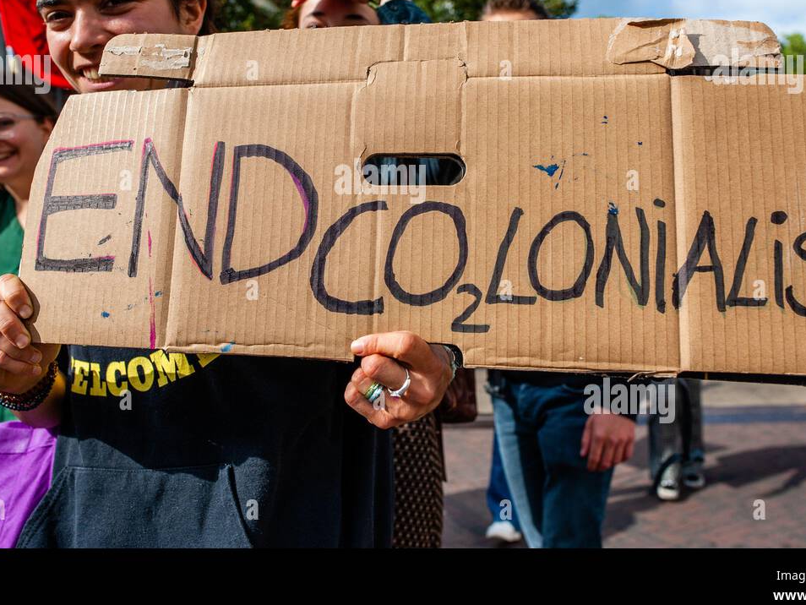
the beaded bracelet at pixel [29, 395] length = 69 mm.
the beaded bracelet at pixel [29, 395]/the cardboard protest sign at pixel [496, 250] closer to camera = The cardboard protest sign.
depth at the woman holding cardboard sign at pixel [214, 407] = 835 mm.
